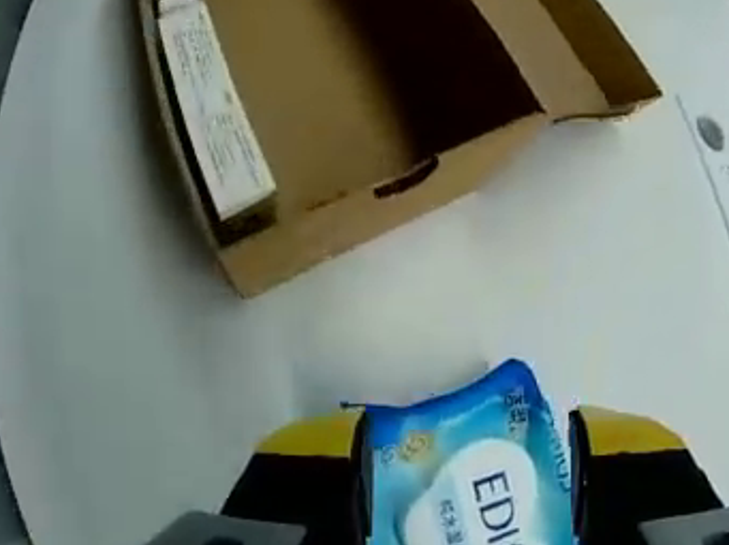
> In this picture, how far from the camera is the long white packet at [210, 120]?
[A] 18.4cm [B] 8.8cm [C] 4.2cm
A
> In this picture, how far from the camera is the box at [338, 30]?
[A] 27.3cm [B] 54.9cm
A
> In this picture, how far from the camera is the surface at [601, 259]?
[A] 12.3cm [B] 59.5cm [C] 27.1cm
C
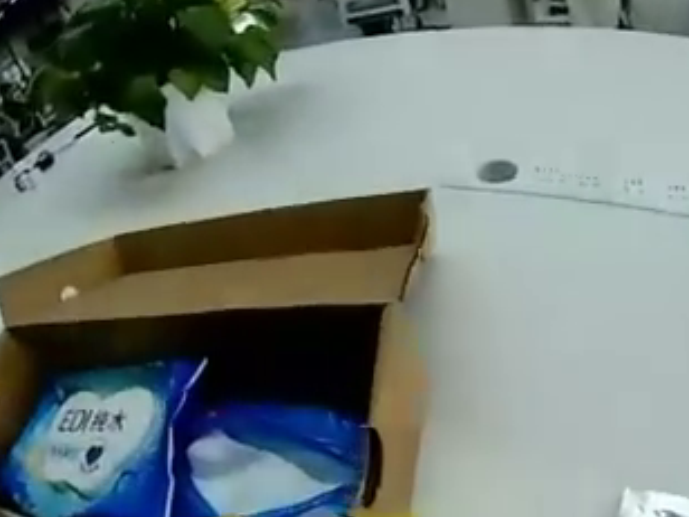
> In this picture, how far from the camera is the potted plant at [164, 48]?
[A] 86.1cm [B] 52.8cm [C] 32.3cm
B
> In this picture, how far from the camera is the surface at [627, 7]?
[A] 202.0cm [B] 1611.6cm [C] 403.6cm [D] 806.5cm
A
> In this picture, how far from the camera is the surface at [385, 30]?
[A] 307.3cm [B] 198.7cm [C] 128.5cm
A
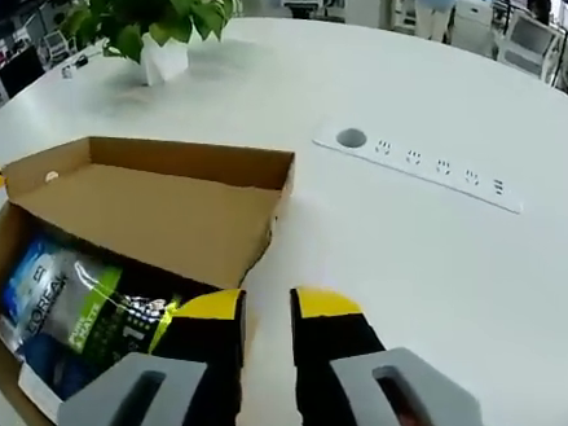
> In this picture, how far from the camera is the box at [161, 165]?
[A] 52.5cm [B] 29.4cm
B
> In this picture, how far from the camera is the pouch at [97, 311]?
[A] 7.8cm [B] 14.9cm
B
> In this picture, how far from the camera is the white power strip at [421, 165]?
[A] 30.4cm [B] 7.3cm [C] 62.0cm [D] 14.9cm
A
